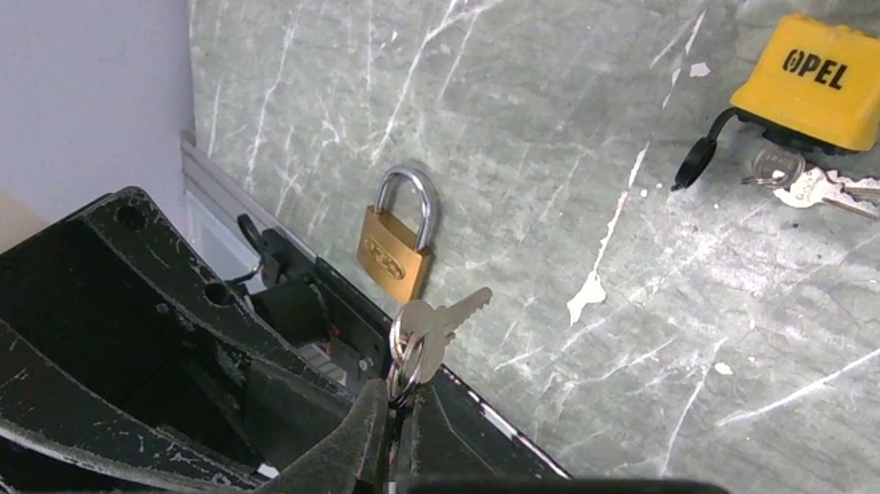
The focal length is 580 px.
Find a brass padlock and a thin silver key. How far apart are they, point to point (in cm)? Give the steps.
Brass padlock: at (395, 255), depth ≈ 43.2 cm
Thin silver key: at (427, 324), depth ≈ 14.7 cm
Difference in the image plane ≈ 5.4 cm
Depth difference = 43.2 - 14.7 = 28.5 cm
Straight-line distance = √(difference in the image plane² + depth difference²) = √(5.4² + 28.5²) = 29.0 cm
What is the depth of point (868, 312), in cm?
23.7
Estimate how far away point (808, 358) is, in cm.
26.0
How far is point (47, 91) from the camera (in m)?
0.558
